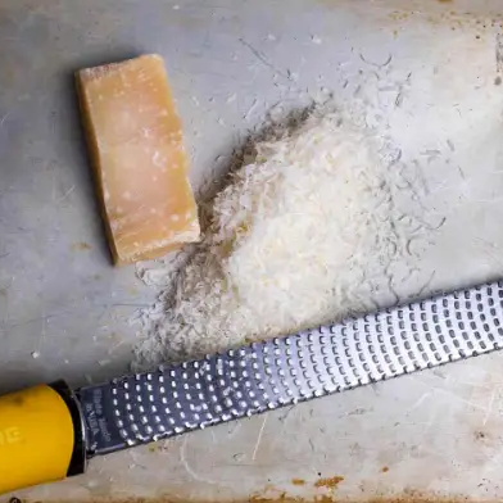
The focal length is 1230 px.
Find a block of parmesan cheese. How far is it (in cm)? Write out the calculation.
Position in the image: (137, 158)
Edges: (119, 63), (158, 255)
Size in the image = sqrt((158 - 119)^2 + (255 - 63)^2) = 196 px
Physical size: about 7.5 cm
Depth = focal length * physical size / size in the image = 1230 * 7.5 / 196 = 47.1 cm
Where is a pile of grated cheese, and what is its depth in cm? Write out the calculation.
Position in the image: (289, 239)
Edges: (145, 362), (394, 146)
Size in the image = sqrt((394 - 145)^2 + (362 - 146)^2) = 330 px
Physical size: about 12.8 cm
Depth = focal length * physical size / size in the image = 1230 * 12.8 / 330 = 47.7 cm
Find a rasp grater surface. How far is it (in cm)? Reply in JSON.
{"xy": [347, 356], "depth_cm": 46.6}
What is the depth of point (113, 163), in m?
0.469
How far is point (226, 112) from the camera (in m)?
0.495
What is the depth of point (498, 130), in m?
0.505
